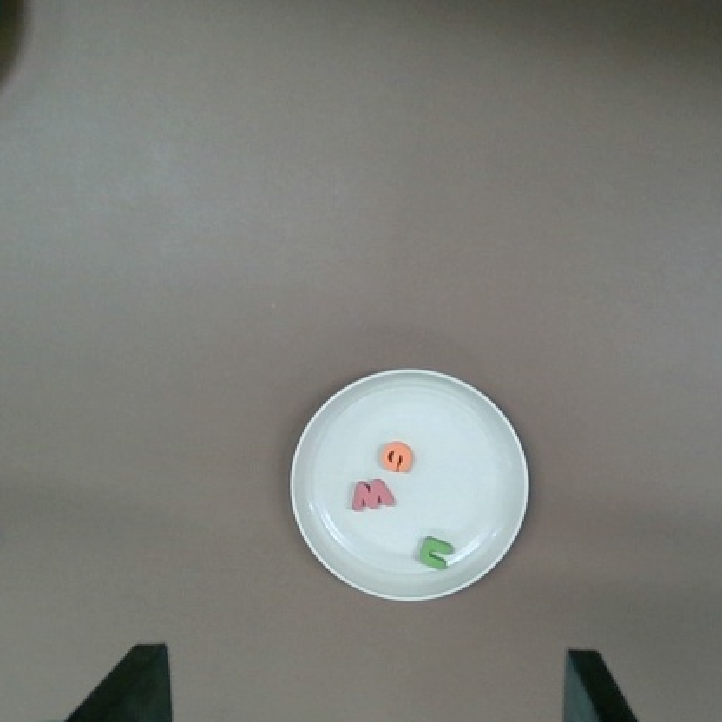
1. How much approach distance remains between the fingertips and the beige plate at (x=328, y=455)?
41.4 centimetres or so.
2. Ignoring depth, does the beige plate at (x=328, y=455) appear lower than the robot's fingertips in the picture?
No.
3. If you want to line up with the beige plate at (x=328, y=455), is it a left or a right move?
Left, I think.
